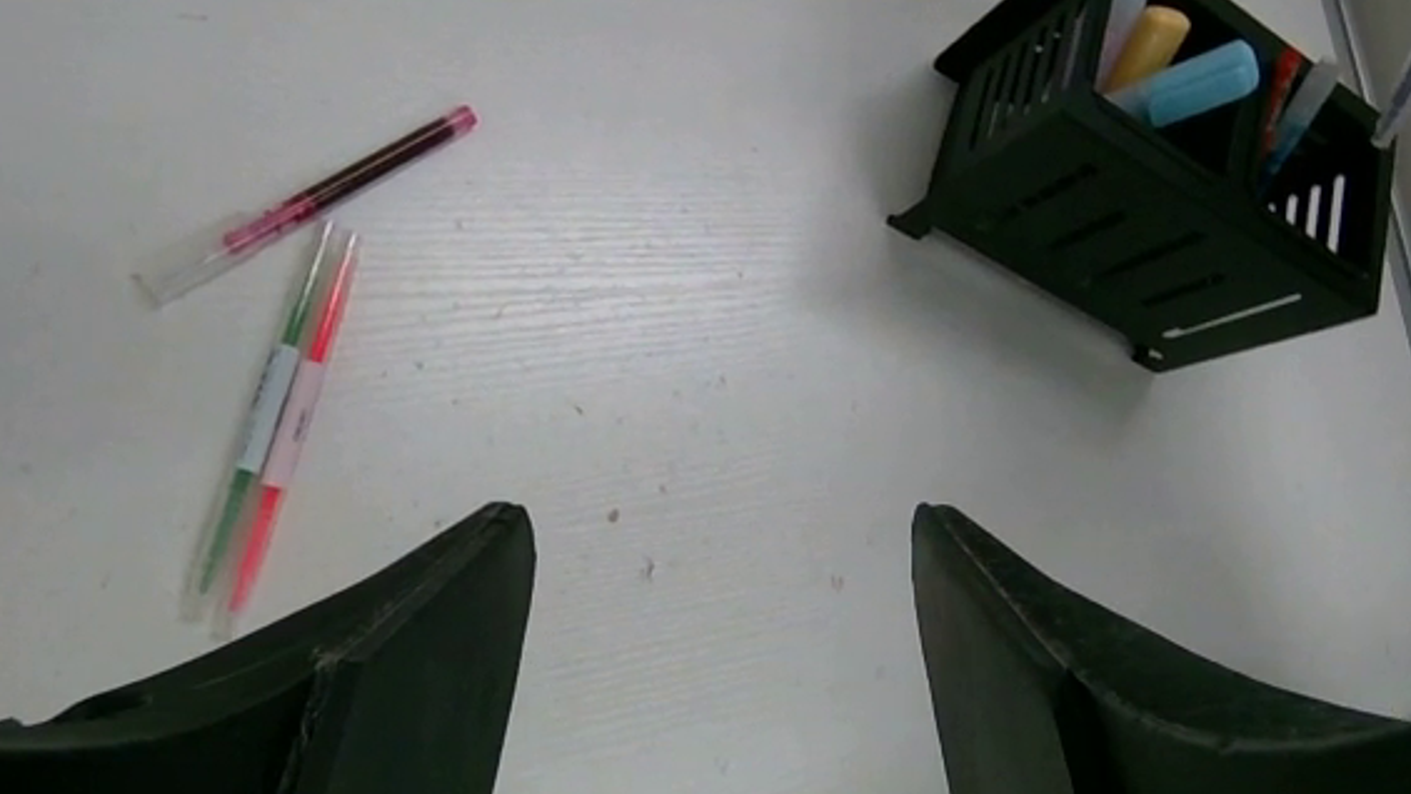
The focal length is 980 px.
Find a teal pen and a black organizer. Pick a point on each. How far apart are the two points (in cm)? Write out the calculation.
Teal pen: at (270, 390), depth ≈ 35.4 cm
Black organizer: at (1147, 225), depth ≈ 42.7 cm
Gap across the image ≈ 35.6 cm
Depth gap = 42.7 - 35.4 = 7.3 cm
Total distance = √(gap across the image² + depth gap²) = √(35.6² + 7.3²) = 36.3 cm
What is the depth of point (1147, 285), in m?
0.472
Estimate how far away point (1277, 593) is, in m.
0.562
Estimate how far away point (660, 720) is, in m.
0.401
